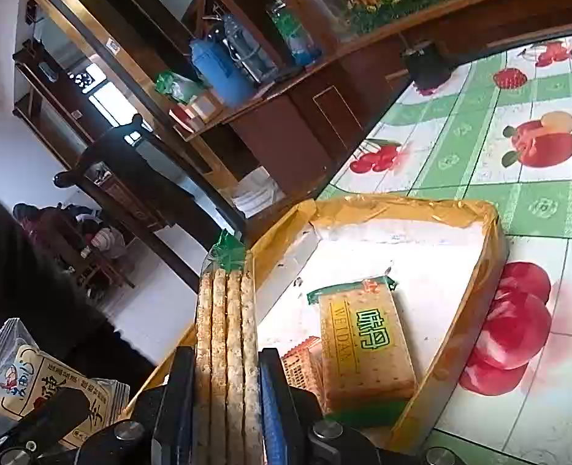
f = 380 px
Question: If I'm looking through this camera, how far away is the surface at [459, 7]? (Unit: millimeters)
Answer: Somewhere near 892 mm.

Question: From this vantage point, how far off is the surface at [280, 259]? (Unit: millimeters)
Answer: That's 323 mm.

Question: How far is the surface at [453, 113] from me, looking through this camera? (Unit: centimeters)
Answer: It's roughly 39.4 cm from the lens.

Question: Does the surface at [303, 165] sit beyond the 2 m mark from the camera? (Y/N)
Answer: N.

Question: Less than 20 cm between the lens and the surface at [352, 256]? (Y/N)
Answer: N.

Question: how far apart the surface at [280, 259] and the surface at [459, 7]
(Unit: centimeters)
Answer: approx 104.8 cm

